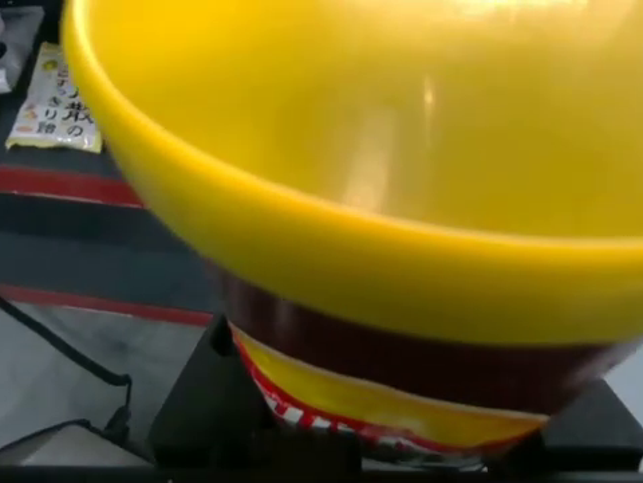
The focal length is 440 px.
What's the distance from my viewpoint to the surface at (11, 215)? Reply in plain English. 41.1 inches or so.
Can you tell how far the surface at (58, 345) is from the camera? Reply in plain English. Around 40.4 inches.
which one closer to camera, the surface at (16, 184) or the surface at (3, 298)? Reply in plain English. It looks like the surface at (16, 184) is nearer.
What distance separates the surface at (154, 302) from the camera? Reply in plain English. Around 37.5 inches.
